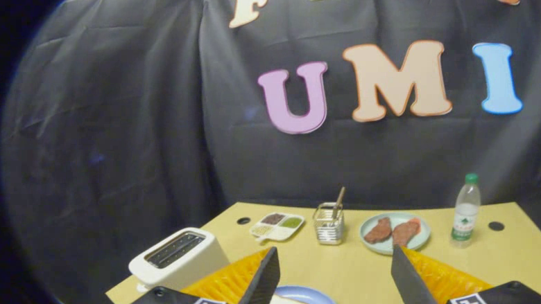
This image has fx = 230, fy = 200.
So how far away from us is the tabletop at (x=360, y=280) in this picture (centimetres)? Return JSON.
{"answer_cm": 42}
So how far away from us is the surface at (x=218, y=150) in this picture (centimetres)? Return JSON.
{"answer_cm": 114}
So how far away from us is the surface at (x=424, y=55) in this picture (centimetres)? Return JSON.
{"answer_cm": 57}
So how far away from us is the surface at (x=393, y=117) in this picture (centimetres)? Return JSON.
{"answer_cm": 69}
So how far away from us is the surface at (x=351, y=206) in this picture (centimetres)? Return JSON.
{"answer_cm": 87}
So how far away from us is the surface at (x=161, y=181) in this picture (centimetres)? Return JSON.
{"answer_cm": 96}
